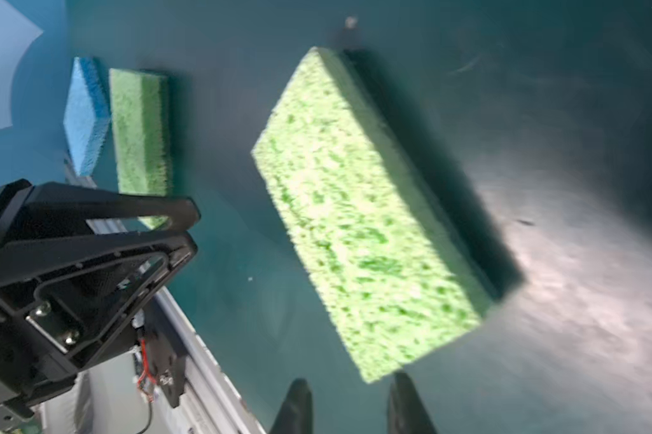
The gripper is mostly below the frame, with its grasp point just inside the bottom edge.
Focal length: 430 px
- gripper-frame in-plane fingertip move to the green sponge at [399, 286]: right by 0.9 inches, then down by 0.9 inches
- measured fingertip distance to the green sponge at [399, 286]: 2.7 inches
